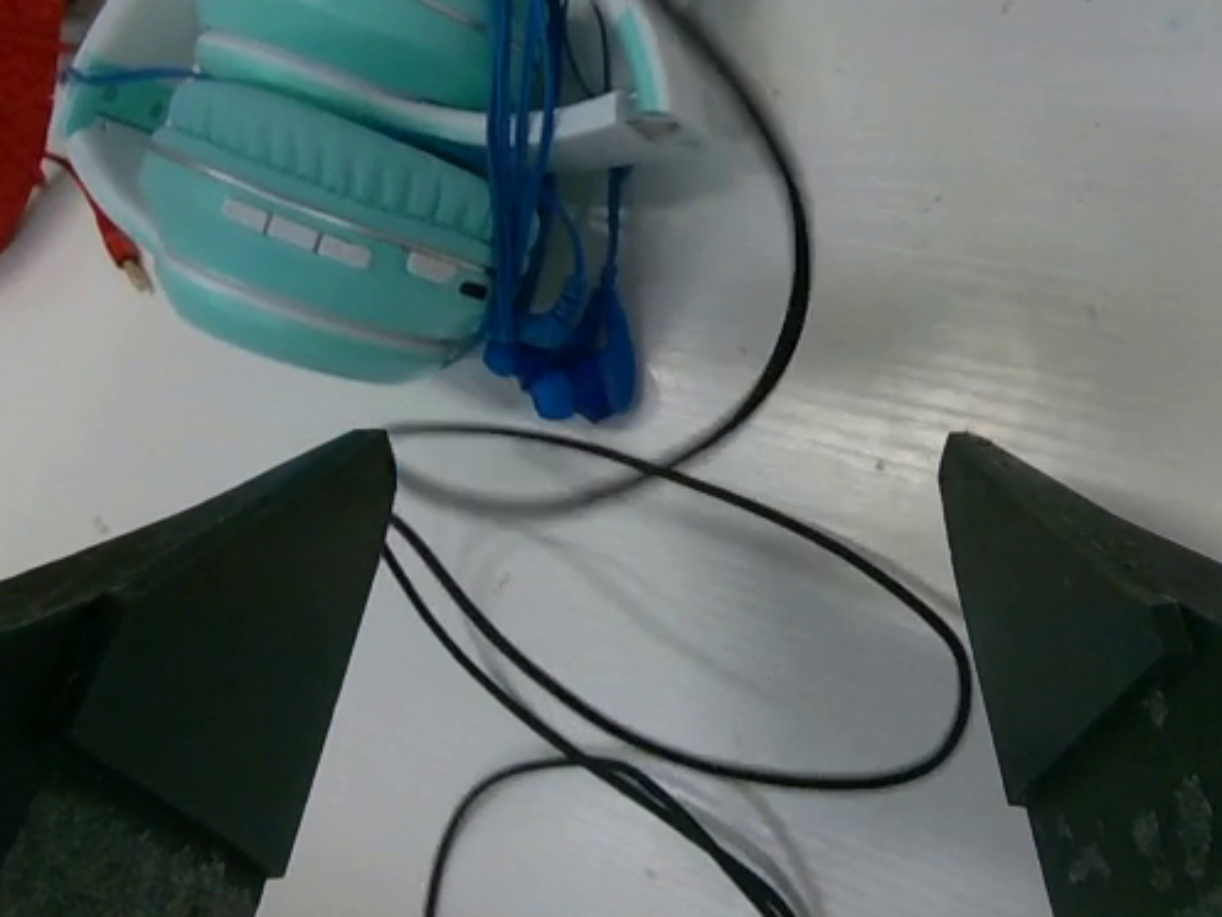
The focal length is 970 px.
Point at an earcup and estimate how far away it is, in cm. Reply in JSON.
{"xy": [323, 247], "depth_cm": 19.1}
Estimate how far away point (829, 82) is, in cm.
22.0
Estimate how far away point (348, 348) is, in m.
0.20
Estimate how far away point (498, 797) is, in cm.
22.7
